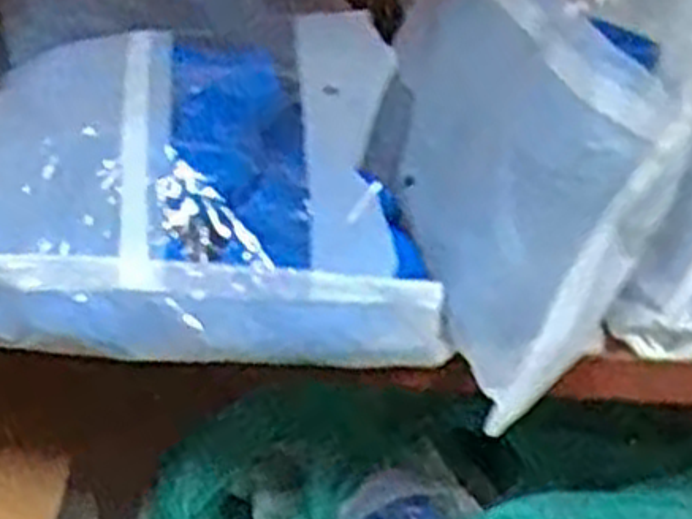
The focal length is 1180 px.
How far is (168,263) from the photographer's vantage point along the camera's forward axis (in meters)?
0.615

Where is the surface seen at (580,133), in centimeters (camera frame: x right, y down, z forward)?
(11.2, -6.0, 59.5)

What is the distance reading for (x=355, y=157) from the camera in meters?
0.709

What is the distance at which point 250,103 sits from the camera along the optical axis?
701mm

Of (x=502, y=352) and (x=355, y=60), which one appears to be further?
(x=355, y=60)

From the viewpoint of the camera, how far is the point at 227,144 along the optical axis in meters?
0.676

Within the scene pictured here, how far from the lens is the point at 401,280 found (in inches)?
24.34

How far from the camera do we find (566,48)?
0.613 metres

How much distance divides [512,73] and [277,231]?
15.2 centimetres

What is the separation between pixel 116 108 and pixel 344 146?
138 mm

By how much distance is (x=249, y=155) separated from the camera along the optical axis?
2.222 ft

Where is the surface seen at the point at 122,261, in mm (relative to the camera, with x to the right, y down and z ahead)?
(-116, 1, 608)

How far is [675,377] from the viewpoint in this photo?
26.92 inches

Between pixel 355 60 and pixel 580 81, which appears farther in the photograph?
pixel 355 60

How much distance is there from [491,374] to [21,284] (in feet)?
0.837

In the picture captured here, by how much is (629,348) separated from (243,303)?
8.76 inches

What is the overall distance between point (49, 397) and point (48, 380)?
0.018 m

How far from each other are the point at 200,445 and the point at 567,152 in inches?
19.57

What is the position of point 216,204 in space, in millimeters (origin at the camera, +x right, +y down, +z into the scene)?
(-71, -30, 641)

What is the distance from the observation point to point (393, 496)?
0.913m
